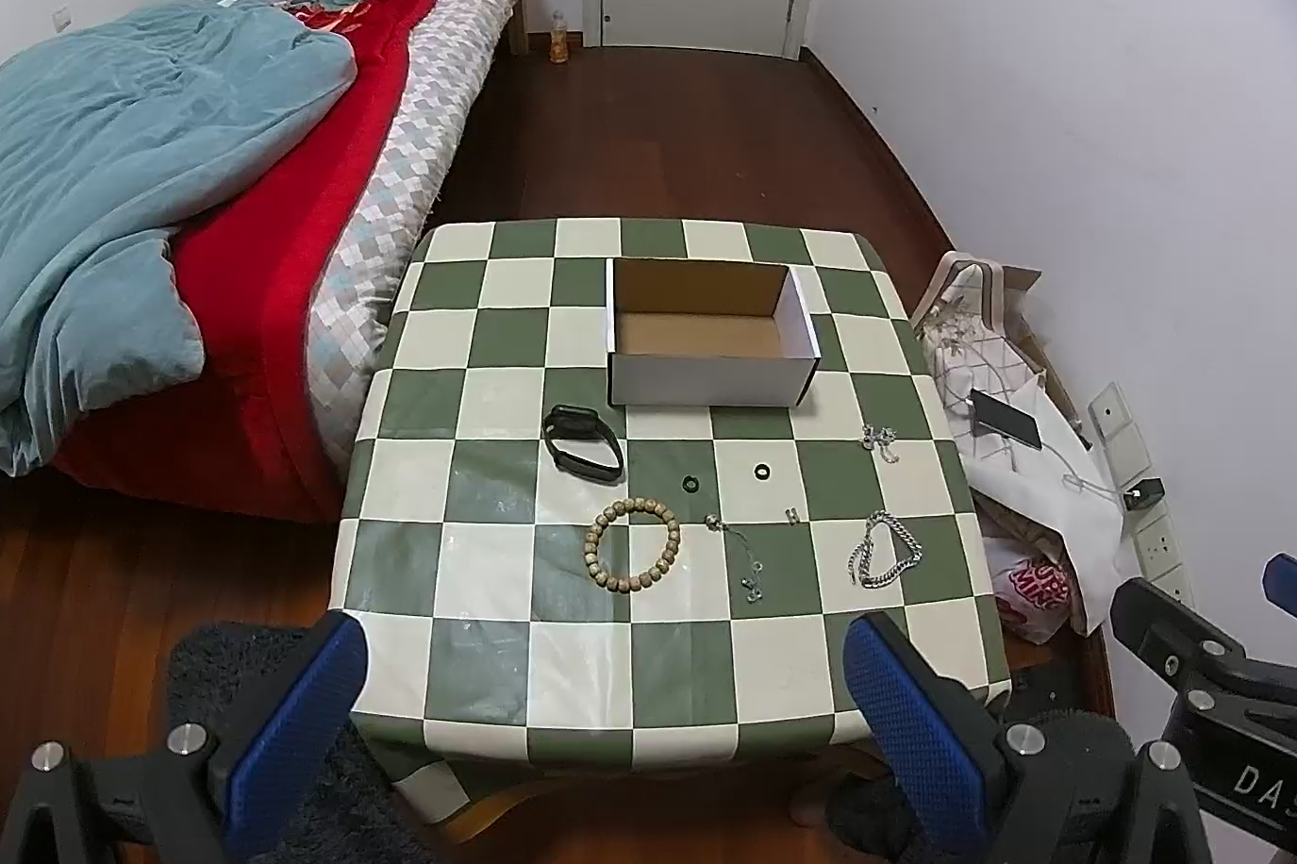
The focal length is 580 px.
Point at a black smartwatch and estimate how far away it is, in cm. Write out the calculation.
Position in the image: (568, 420)
Edges: (543, 437), (620, 450)
Apparent size = sqrt((620 - 543)^2 + (450 - 437)^2) = 78 px
Real size: about 6.8 cm
Depth = focal length * real size / apparent size = 580 * 6.8 / 78 = 50.6 cm
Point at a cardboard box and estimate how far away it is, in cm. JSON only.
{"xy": [693, 330], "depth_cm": 56.6}
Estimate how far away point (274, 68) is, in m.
0.670
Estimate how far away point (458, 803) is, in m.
0.434
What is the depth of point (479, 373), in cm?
53.8
